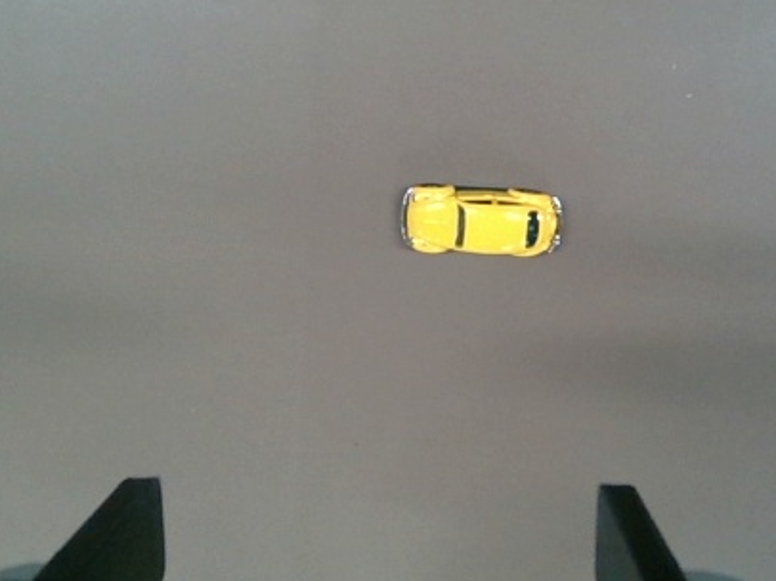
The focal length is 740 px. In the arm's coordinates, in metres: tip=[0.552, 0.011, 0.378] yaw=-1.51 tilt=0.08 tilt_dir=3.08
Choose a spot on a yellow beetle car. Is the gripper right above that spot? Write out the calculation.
Yellow beetle car: pixel (444, 218)
Where the gripper would land: (419, 215)
Gap right in the picture ≈ 0.017 m
Gap up in the picture ≈ -0.001 m
Picture right, in the arm's axes = (cos(yaw), sin(yaw)) = (cos(-1.51), sin(-1.51)) = (0.061, -0.998)
Picture up, in the arm's axes = (-sin(yaw), cos(yaw)) = (0.998, 0.061)
Move = gap right * picture right + gap up * picture up = 0.017 * (0.061, -0.998) + (-0.001) * (0.998, 0.061) = (0.000, -0.017) m
New position = tip + move = (0.552, 0.011) + (0.000, -0.017) = (0.552, -0.006) m
Length of the move = sqrt(0.000^2 + (-0.017)^2) = 0.017 m
Lined up (within 0.02 m)? 0.017 < 0.02, so yes
